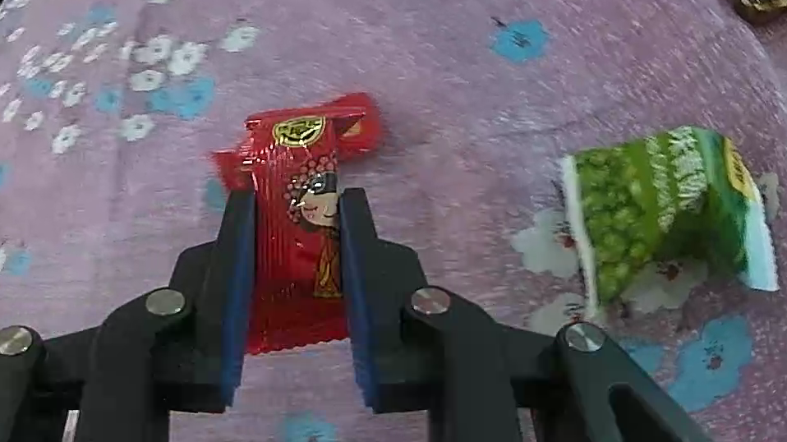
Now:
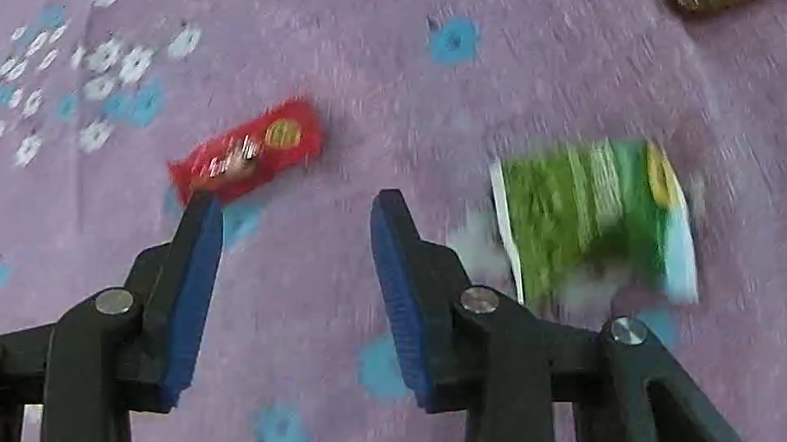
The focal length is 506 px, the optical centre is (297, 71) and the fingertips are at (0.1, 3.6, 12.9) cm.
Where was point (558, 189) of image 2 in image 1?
[636, 178]
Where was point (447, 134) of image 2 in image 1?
[514, 130]
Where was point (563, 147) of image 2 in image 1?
[638, 141]
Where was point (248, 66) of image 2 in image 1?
[305, 63]
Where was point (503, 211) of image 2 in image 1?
[574, 207]
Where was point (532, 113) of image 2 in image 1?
[602, 110]
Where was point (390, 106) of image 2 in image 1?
[455, 103]
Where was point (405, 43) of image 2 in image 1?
[470, 43]
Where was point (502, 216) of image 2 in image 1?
[573, 212]
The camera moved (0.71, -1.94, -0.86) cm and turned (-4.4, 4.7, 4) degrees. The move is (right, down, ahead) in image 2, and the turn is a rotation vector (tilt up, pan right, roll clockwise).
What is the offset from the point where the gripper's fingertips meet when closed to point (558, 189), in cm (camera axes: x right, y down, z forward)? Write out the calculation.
Same point in image 1: (636, 178)
Lens distortion: large, but it mostly cancels out here
Corrected for the turn = (636, 178) rotated by (4.4, -4.7, -4) degrees = (580, 113)
Parallax in y = 113 - 189 = -76 px
Pixels from centre = 113 - 71 = 42 px
Depth = (focal length * move down - pixels from centre * move ahead) / parallax = (506 * (-1.94) - 42 * (-0.86)) / (-76) = (-981.64 - (-36.12)) / (-76) = -945.52 / (-76) = 12.4 cm
Right of the camera: about 7.2 cm
Down from the camera: about 3.3 cm
Offset = (right, down, depth) - fingertips = (7.2, 3.3, 12.4) - (0.1, 3.6, 12.9) = (7.1, -0.3, -0.5) cm
Would closing now pinch that exact spot? no
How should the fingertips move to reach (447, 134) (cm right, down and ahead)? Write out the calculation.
Same point in image 1: (514, 130)
Lens distortion: large, but it mostly cancels out here
Corrected for the turn = (514, 130) rotated by (4.4, -4.7, -4) degrees = (468, 76)
Parallax in y = 76 - 134 = -58 px
Pixels from centre = 76 - 71 = 5 px
Depth = (focal length * move down - pixels from centre * move ahead) / parallax = (506 * (-1.94) - 5 * (-0.86)) / (-58) = (-981.64 - (-4.3)) / (-58) = -977.34 / (-58) = 16.9 cm
Right of the camera: about 5.2 cm
Down from the camera: about 2.2 cm
Offset = (right, down, depth) - fingertips = (5.2, 2.2, 16.9) - (0.1, 3.6, 12.9) = (5.1, -1.4, 4.0) cm
Would closing now pinch that exact spot? no
